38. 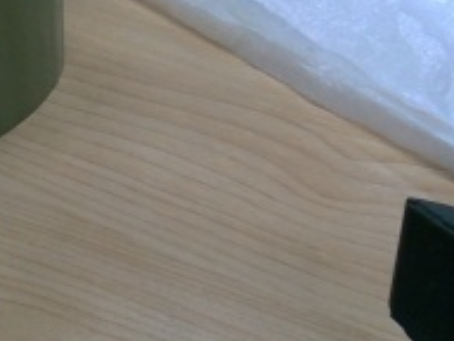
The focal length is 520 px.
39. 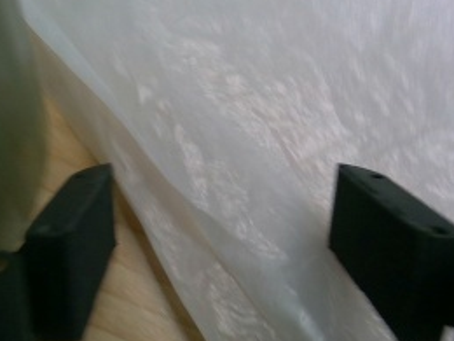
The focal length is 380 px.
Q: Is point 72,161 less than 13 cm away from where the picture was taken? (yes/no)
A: no
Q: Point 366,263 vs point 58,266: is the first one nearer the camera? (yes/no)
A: no
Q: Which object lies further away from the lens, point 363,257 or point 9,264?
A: point 363,257
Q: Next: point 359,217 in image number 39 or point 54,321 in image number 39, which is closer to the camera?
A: point 54,321 in image number 39
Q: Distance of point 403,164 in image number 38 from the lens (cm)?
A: about 20.7 cm
